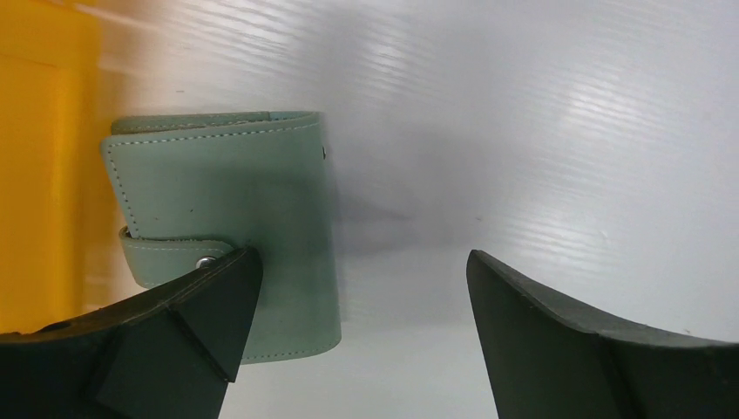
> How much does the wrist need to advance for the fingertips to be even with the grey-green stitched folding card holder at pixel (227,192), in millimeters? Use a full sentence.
Moving straight along its axis, the tool tip reaches the level of the grey-green stitched folding card holder at pixel (227,192) after 9 mm.
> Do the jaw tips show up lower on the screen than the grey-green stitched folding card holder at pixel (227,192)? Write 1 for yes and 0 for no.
1.
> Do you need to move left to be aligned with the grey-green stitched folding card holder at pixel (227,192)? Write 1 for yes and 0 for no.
1
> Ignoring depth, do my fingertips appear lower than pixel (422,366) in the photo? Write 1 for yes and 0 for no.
0.
